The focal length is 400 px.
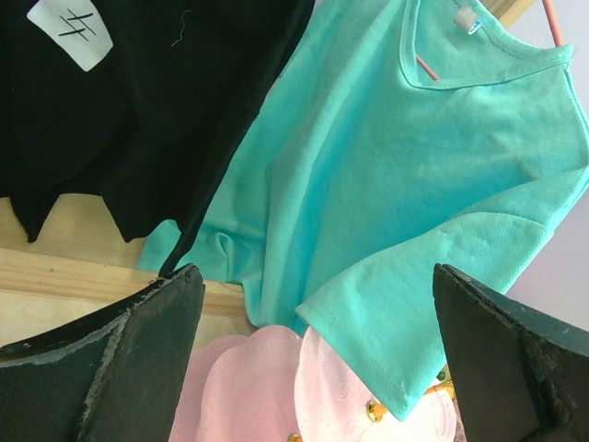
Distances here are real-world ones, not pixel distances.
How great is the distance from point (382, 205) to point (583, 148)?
0.155 metres

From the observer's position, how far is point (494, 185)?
0.247m

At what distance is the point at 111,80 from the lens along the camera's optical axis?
0.994 ft

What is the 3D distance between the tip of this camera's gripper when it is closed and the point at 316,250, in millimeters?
276

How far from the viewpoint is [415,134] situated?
1.008 ft

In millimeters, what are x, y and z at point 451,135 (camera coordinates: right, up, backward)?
(113, 61, -279)

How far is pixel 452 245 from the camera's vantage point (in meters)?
0.238

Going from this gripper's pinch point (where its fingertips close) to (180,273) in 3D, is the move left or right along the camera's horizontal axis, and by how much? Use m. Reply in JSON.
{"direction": "left", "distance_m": 0.046}

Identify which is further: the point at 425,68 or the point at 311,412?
the point at 425,68

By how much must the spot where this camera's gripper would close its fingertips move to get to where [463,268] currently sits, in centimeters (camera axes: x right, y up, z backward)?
(9.2, -0.9, -8.2)

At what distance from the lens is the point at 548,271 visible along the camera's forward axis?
2.847 feet

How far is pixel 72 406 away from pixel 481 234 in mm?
216

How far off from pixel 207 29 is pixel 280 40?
0.065 metres

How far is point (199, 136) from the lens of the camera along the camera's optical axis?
32.3 centimetres

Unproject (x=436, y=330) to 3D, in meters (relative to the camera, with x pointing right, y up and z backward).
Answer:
(0.083, -0.064, -0.227)

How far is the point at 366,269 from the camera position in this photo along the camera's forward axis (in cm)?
27.4

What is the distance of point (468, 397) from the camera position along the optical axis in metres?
0.110

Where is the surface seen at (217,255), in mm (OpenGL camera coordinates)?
(-98, -44, -515)

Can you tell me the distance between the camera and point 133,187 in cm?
36.0

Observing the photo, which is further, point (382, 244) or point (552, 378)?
point (382, 244)

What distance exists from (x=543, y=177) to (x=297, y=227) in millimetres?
262

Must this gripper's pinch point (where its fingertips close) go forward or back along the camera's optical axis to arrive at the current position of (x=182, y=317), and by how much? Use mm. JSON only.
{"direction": "back", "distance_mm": 21}

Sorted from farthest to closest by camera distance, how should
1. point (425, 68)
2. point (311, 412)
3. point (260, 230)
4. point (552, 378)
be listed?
point (260, 230) → point (425, 68) → point (311, 412) → point (552, 378)

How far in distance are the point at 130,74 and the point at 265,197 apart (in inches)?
10.65

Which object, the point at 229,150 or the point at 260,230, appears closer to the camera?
the point at 229,150

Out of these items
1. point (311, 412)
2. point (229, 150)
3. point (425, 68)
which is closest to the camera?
point (311, 412)

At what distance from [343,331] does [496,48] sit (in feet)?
0.789
